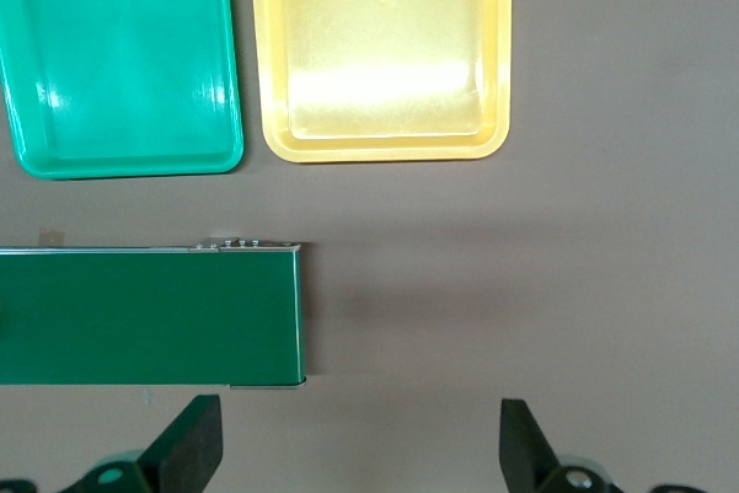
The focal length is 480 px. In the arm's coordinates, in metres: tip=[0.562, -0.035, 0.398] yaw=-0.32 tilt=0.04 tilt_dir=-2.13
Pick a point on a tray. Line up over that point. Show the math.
Tray: pixel (384, 35)
Going straight down, the gripper lands at: (387, 234)
Error right in the image ≈ 0.000 m
Error up in the image ≈ 0.220 m
Image right, in the arm's axes = (cos(yaw), sin(yaw)) = (cos(-0.32), sin(-0.32)) = (0.949, -0.315)
Image up, in the arm's axes = (-sin(yaw), cos(yaw)) = (0.315, 0.949)
Move = error right * image right + error up * image up = 0.000 * (0.949, -0.315) + 0.220 * (0.315, 0.949) = (0.069, 0.209) m
Goal = tip + move = (0.562, -0.035) + (0.069, 0.209) = (0.631, 0.174) m
Length of the move = sqrt(0.069^2 + 0.209^2) = 0.220 m
Lined up already (within 0.02 m)? 0.220 >= 0.02, so no
